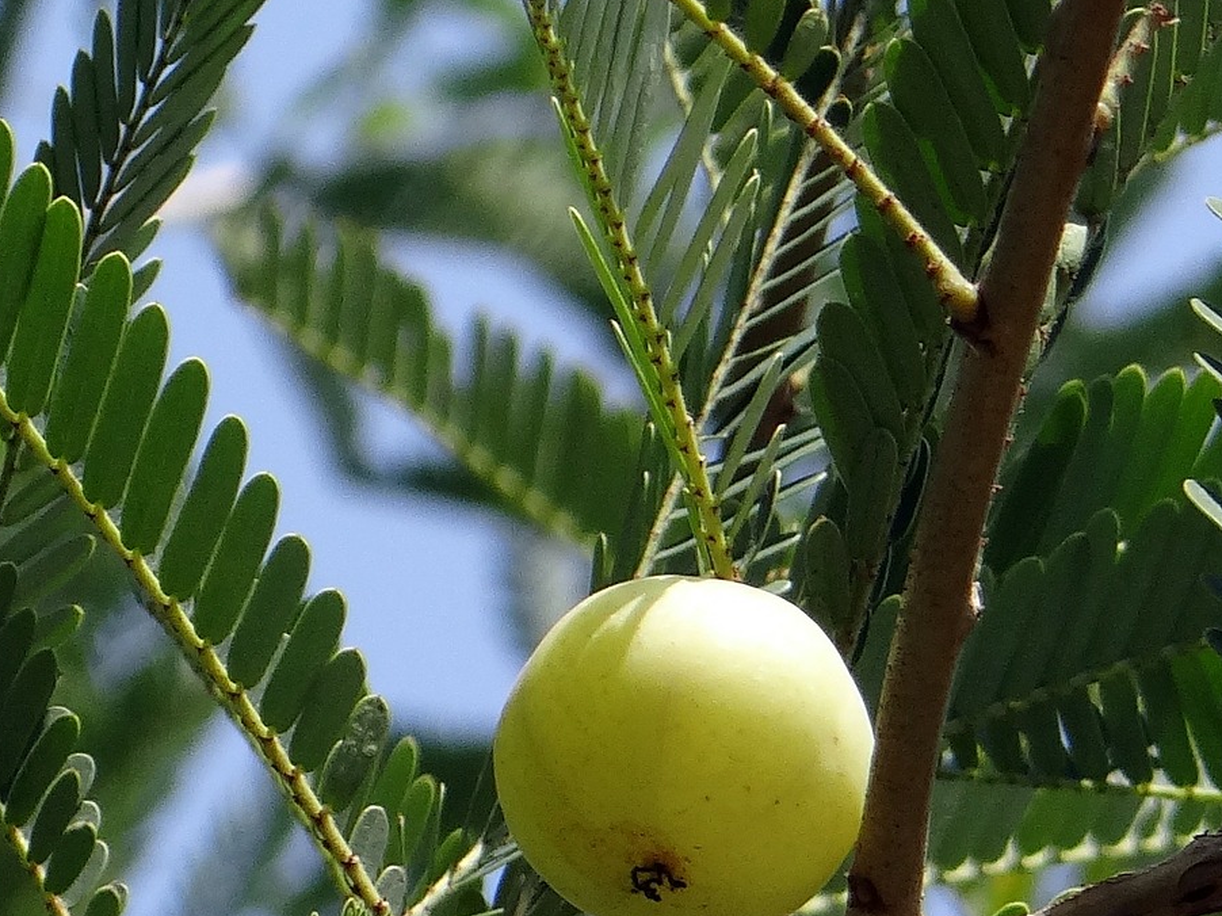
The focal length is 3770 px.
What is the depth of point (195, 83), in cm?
35.9
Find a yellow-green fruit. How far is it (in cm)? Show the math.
Pixel: (683, 758)
Edge pixels: (499, 729), (866, 783)
Size in the image = sqrt((866 - 499)^2 + (783 - 729)^2) = 371 px
Physical size: about 2.9 cm
Depth = focal length * physical size / size in the image = 3770 * 2.9 / 371 = 29.5 cm
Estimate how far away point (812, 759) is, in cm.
29.3
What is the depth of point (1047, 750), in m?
0.378
